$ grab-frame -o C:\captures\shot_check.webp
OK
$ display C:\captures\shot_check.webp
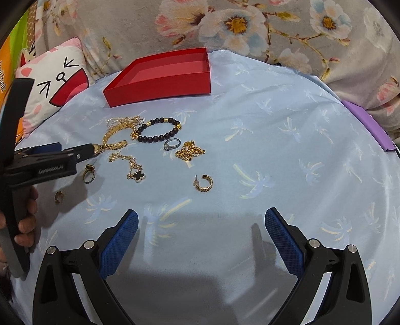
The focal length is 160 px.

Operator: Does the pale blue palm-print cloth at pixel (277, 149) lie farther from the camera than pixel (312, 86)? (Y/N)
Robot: N
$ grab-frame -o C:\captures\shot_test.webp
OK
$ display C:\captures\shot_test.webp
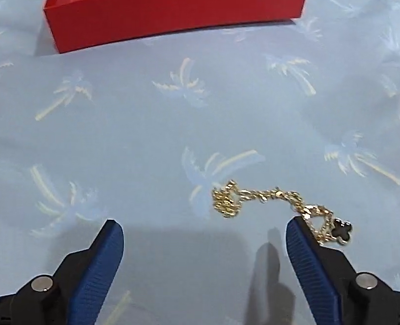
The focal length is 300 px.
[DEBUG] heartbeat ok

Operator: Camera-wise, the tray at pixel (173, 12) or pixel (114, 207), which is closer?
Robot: Looking at the tray at pixel (173, 12) and pixel (114, 207), the camera sits closer to pixel (114, 207).
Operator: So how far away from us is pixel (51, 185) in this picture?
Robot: The estimated depth of pixel (51, 185) from the camera is 0.151 m.
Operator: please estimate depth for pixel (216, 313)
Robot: From the lens, pixel (216, 313) is about 0.115 m away.
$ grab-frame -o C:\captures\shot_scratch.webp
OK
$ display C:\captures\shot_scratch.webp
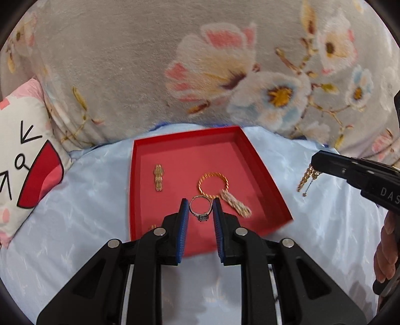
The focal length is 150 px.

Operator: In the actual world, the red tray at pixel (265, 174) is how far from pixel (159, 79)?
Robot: Going straight from the red tray at pixel (265, 174) to pixel (159, 79) covers 0.279 m.
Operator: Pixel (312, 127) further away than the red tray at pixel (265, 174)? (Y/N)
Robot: Y
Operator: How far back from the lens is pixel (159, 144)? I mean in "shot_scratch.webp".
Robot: The range from the camera to pixel (159, 144) is 0.332 m.
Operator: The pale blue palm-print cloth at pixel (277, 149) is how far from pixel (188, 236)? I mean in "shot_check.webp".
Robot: Pixel (188, 236) and the pale blue palm-print cloth at pixel (277, 149) are 0.153 m apart.
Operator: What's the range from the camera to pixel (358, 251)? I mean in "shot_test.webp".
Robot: In camera coordinates, pixel (358, 251) has a depth of 0.131 m.
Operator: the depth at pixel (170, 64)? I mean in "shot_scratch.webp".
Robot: Looking through the camera, pixel (170, 64) is about 0.245 m away.
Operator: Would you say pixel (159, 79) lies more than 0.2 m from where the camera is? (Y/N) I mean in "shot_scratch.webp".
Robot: Y
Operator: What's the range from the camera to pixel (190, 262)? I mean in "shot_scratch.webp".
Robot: Pixel (190, 262) lies at roughly 0.200 m from the camera.
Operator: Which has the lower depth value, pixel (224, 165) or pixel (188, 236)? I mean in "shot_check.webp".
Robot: When pixel (224, 165) and pixel (188, 236) are compared by distance to the camera, the closer is pixel (188, 236).
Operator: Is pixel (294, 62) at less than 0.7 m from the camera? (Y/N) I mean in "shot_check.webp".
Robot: Y
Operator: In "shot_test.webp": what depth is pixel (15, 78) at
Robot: In camera coordinates, pixel (15, 78) has a depth of 0.213 m.
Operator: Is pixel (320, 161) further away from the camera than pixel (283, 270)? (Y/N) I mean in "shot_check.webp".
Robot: Y
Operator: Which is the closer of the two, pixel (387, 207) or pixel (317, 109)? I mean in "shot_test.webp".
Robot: Comparing pixel (387, 207) with pixel (317, 109), the nearer to the camera is pixel (387, 207).
